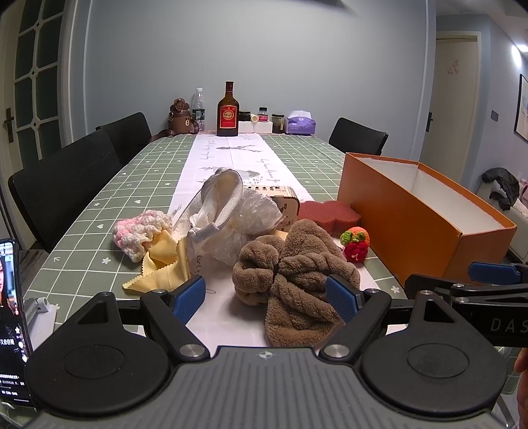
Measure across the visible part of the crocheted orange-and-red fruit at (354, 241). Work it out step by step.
Physical size: about 5.4 cm
Edge pixels: (351, 227), (360, 263)
Size in pixels = sqrt((360 - 351)^2 + (263 - 227)^2) = 37 px
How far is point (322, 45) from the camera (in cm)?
104.7
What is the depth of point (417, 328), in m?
0.063
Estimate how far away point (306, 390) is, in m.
0.046
